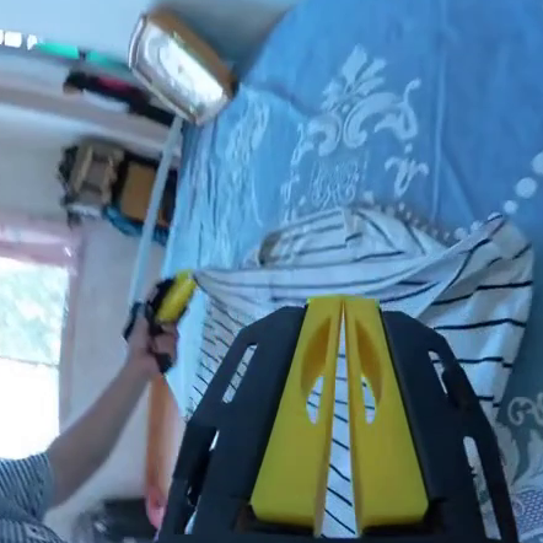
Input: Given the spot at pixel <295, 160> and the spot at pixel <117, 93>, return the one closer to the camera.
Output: spot at pixel <295, 160>
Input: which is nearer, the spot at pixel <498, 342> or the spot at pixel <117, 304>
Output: spot at pixel <498, 342>
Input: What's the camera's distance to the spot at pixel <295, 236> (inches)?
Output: 23.8
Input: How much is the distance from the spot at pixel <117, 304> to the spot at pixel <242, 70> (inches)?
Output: 154.2
